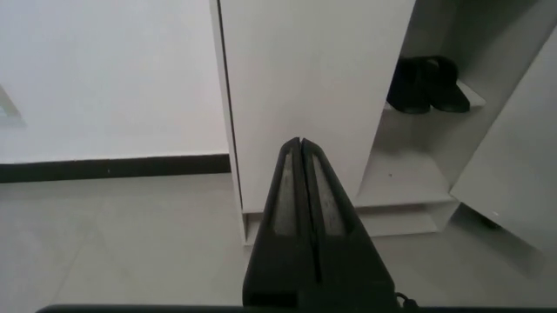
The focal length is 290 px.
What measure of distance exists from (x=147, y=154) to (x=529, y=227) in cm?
93.8

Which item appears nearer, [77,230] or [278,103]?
[278,103]

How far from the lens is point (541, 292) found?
675 mm

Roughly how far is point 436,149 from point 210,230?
63.4 centimetres

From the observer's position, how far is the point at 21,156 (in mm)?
805

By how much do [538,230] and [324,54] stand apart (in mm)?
550

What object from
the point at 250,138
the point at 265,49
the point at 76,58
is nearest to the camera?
the point at 265,49

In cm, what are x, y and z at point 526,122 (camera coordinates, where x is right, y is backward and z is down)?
(43.6, -49.6, -6.8)

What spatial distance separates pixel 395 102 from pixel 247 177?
31.7cm

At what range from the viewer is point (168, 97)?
0.728 m

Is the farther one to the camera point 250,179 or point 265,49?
point 250,179

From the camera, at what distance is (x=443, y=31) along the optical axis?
2.230 feet

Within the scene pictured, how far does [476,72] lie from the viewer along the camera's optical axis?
59.4cm

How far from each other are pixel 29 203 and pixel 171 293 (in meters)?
0.533

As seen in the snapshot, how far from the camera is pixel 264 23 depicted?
0.357 meters

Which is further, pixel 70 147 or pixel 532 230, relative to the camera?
pixel 70 147

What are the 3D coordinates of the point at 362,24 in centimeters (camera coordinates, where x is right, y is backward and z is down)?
(11.1, -37.6, -18.0)

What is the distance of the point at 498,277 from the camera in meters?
0.693

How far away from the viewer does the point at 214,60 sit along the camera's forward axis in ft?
2.214

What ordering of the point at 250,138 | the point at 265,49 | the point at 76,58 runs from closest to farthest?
the point at 265,49
the point at 250,138
the point at 76,58

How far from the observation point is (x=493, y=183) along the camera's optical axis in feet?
1.902

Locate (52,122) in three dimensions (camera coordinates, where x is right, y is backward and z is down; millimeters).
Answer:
(-598, -745, -102)

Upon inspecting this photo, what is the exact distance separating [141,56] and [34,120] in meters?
0.359
